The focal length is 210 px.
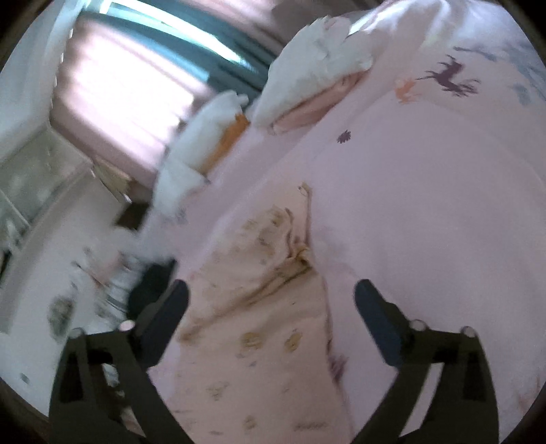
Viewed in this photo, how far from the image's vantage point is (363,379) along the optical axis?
0.09 meters

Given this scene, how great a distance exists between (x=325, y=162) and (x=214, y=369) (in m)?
0.31

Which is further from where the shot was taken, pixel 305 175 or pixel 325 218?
pixel 305 175

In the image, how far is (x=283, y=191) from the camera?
321 mm

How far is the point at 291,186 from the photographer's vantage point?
1.017 ft

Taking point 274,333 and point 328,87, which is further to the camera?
point 328,87

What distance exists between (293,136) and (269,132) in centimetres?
7.1

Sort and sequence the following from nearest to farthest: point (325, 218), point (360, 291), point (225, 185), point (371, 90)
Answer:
point (360, 291) → point (325, 218) → point (371, 90) → point (225, 185)

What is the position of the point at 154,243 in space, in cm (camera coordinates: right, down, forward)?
(-60.7, 10.5, 93.5)

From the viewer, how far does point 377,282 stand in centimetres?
12.9

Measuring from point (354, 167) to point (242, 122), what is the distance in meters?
0.52

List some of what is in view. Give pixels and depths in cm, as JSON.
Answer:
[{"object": "white pillow", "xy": [314, 72], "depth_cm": 26.7}]

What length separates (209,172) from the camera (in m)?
0.66

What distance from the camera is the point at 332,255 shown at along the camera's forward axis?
0.18 meters

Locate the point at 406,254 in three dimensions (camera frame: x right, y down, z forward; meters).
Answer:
(0.091, 0.021, 0.121)

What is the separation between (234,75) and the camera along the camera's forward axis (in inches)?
38.14

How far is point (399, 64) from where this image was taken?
0.22 metres

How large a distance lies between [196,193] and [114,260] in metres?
0.70
